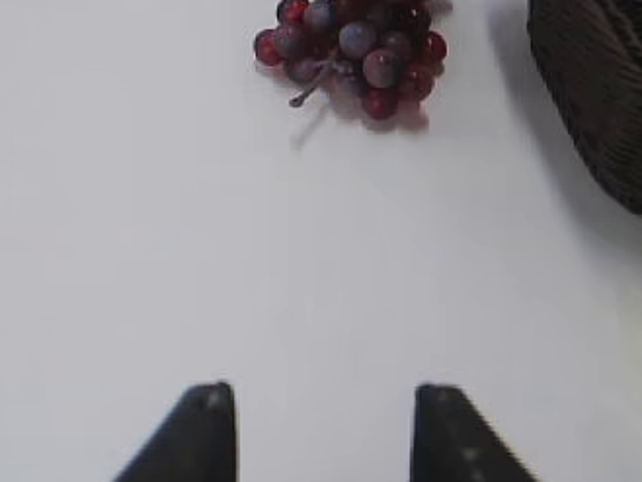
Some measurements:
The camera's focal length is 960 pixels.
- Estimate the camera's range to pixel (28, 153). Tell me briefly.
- About 415mm from the camera.
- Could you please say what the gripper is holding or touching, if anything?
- The gripper's fingers are open and don't appear to be holding anything.
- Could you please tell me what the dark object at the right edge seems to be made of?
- Dark woven material, like wicker
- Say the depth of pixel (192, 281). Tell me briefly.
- About 383mm from the camera.
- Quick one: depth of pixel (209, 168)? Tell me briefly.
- Estimated at 421mm.
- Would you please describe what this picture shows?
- A bunch of dark red and purple grapes lies on a plain white surface near a dark woven object at the right edge, with two dark gripper fingers visible at the bottom.
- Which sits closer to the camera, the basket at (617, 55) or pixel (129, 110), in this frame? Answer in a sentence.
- The basket at (617, 55) is the nearer one.
